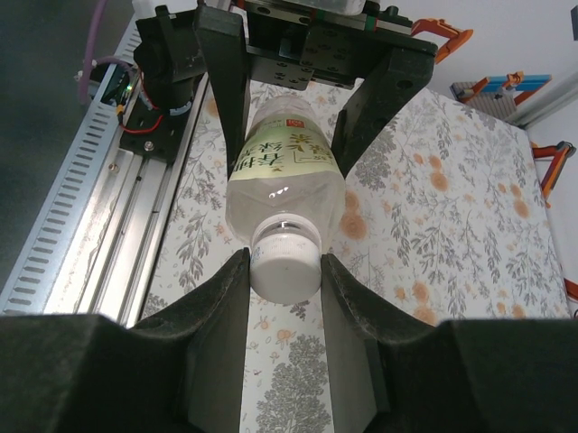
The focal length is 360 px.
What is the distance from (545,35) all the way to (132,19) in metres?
0.75

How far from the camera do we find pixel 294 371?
42.1cm

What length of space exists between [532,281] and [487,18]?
49.7 centimetres

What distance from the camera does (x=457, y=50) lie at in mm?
733

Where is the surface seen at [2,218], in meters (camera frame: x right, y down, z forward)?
(-0.306, 0.004, 0.373)

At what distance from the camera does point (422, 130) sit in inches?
26.93

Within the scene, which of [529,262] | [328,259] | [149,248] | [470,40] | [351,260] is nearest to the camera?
[328,259]

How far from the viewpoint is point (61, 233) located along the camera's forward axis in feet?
1.27

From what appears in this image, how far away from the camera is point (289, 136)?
21.1 centimetres

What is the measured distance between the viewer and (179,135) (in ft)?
1.56

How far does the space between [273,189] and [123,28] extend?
1.644 feet

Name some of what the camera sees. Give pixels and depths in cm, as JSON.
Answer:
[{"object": "bottle", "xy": [282, 170], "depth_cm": 17.7}, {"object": "white cap", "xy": [285, 264], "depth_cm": 13.5}]

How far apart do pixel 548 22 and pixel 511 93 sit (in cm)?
18.0

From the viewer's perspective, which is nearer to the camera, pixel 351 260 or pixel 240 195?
pixel 240 195

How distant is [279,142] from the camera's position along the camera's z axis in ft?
0.67

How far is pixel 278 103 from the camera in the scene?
0.886 feet

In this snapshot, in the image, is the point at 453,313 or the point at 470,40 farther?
the point at 470,40

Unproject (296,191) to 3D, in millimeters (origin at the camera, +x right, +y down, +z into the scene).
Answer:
(3, -11, 172)
